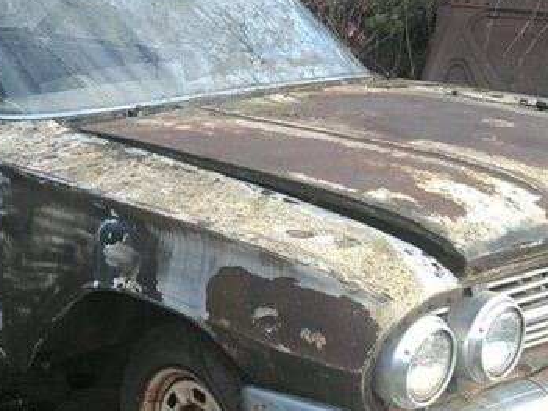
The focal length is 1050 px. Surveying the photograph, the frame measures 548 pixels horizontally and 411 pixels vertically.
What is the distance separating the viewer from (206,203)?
9.02ft

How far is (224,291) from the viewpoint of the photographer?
2.60 meters

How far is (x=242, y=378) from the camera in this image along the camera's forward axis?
107 inches

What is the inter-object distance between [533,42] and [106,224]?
13.3ft

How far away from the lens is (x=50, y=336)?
3.12 meters

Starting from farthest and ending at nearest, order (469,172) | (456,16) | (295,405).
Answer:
(456,16)
(469,172)
(295,405)

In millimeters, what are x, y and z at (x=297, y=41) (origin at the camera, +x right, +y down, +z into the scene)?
(87, -649, 4274)

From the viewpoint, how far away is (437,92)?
4.19 meters

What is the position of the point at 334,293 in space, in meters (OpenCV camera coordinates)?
(0.14, 0.20, 2.42)

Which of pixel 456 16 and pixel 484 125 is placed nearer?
pixel 484 125

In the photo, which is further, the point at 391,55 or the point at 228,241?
the point at 391,55

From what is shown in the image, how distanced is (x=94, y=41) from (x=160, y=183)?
0.98 metres

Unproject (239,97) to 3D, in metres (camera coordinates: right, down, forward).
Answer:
(-0.13, -0.38, 3.79)

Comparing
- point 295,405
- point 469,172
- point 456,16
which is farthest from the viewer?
point 456,16

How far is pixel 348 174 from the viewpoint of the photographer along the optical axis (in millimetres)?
2874

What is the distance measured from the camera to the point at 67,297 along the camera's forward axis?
2.98m

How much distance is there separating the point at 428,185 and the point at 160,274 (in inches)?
29.3

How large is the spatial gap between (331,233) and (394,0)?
4792mm

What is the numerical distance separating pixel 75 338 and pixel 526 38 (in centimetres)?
399

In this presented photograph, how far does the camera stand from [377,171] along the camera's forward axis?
2.92 meters

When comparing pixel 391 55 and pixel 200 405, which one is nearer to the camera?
pixel 200 405

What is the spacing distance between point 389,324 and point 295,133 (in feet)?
3.39

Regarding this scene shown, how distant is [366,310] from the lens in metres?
2.39
